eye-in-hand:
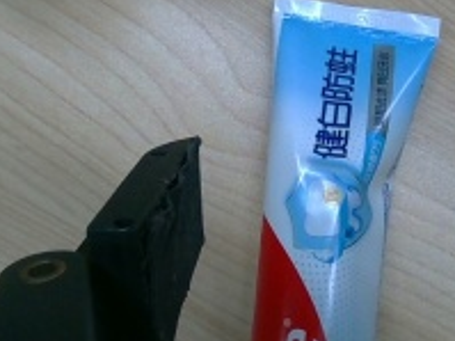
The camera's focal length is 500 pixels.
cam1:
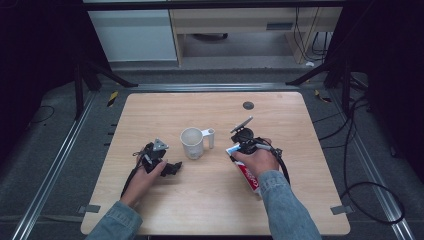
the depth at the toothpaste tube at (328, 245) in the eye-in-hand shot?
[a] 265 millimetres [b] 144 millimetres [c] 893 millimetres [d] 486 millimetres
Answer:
[b] 144 millimetres
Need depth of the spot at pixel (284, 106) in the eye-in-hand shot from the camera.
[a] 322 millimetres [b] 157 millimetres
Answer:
[b] 157 millimetres
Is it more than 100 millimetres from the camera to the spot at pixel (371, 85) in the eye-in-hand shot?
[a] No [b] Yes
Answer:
[b] Yes
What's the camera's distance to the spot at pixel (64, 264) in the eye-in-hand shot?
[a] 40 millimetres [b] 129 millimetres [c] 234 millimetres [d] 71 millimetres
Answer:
[d] 71 millimetres
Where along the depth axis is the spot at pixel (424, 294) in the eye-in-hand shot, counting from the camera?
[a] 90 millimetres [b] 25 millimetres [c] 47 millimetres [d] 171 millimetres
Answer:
[d] 171 millimetres
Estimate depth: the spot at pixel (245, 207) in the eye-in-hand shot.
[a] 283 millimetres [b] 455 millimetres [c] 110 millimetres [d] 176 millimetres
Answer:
[d] 176 millimetres
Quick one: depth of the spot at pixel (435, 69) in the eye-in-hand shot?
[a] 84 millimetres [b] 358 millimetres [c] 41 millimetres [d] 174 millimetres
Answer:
[d] 174 millimetres
